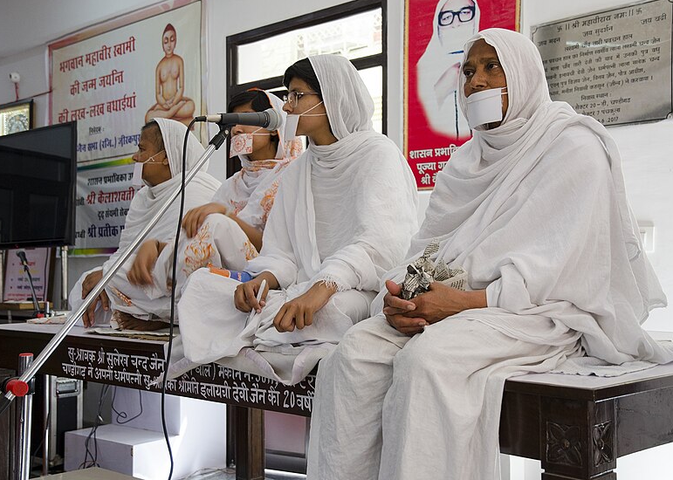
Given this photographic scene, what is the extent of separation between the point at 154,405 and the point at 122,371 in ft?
6.75

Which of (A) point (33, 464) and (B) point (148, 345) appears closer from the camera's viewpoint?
(B) point (148, 345)

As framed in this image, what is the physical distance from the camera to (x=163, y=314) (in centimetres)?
321

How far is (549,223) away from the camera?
1941 millimetres

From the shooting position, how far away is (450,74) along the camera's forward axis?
4.06 metres

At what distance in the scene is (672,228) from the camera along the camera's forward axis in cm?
315

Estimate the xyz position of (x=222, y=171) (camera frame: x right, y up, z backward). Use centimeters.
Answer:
(-78, 47, -522)

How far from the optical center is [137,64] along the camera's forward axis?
19.5 feet

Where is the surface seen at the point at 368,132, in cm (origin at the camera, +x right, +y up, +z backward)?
(12, 40, -286)

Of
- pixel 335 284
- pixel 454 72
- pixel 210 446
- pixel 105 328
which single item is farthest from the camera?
pixel 210 446

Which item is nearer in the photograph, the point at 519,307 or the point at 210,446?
the point at 519,307

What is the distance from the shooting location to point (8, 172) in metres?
5.79

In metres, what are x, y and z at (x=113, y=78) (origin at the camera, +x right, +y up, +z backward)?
(-1.79, 1.29, -6.12)

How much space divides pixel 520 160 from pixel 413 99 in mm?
2179

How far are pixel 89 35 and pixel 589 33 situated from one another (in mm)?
4398

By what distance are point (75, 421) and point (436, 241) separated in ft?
11.1

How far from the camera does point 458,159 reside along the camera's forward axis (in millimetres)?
2334

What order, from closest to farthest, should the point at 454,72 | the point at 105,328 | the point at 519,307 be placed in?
the point at 519,307, the point at 105,328, the point at 454,72

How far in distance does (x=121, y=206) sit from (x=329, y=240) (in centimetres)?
357

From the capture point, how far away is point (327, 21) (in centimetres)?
472

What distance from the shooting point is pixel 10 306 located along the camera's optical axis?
17.8ft

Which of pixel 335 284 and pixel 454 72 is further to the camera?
pixel 454 72

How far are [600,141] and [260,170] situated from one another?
1.73 metres
